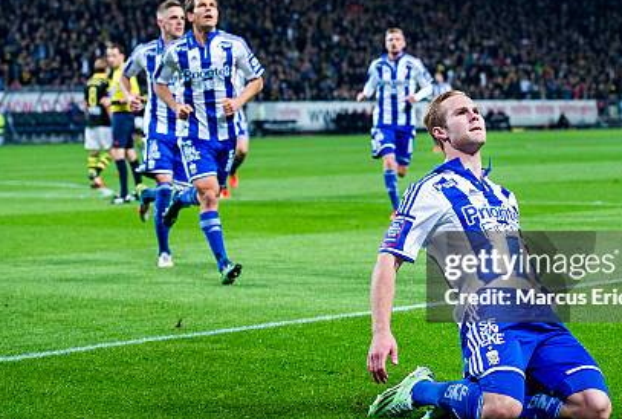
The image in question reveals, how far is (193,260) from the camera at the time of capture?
1380 centimetres

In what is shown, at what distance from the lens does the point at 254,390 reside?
7330mm

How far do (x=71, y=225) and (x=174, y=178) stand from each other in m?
4.50

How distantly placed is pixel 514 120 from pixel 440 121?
181ft

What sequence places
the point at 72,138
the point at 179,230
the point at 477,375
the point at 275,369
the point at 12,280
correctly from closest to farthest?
1. the point at 477,375
2. the point at 275,369
3. the point at 12,280
4. the point at 179,230
5. the point at 72,138

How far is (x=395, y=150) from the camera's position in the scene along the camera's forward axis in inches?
802

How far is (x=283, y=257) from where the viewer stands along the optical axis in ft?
45.2

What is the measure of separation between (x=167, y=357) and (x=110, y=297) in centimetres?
279

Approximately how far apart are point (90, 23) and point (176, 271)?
138ft

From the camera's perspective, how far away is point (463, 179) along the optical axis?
657 cm

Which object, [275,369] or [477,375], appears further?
[275,369]

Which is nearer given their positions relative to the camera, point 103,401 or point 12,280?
point 103,401

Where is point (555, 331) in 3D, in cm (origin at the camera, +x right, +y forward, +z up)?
(111, 660, -55)

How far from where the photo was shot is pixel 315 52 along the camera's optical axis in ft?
198

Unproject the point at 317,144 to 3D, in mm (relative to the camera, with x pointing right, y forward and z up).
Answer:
(185, 44095, 1964)

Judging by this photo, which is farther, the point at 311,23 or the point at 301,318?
the point at 311,23

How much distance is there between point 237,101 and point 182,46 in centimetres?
81

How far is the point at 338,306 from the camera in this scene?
10.4 metres

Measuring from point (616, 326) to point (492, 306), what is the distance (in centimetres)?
301

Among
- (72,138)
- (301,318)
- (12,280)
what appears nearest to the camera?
(301,318)

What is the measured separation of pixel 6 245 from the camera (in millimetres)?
15226

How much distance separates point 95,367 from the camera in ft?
26.4

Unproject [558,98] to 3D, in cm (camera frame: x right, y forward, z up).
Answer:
(1107, 6492, 495)
